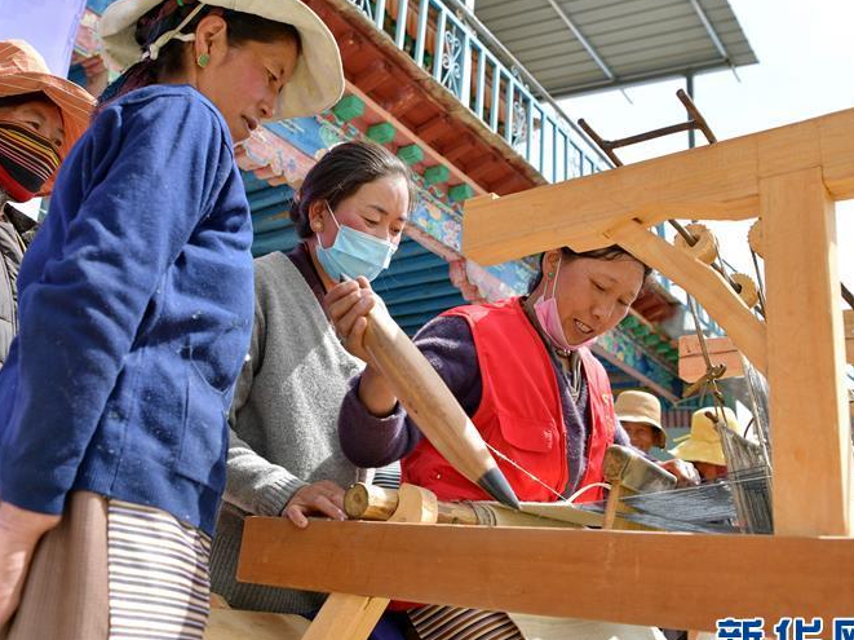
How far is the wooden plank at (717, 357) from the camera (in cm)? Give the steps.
Edge pixels: (677, 363), (741, 363)
Actual size ≈ 29.7 cm
Size in the image = 741 - 677 = 64 px
Focal length ≈ 920 px
Distance = focal length · actual size / size in the image = 920 · 29.7 / 64 = 426.9 cm
